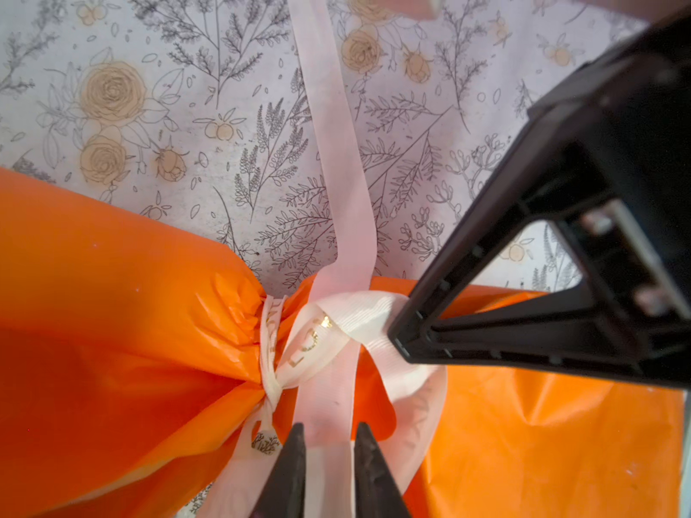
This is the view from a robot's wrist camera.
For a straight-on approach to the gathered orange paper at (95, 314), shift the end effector 8 centimeters to the left and 3 centimeters up.
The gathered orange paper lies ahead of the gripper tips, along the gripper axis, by 3 centimeters.
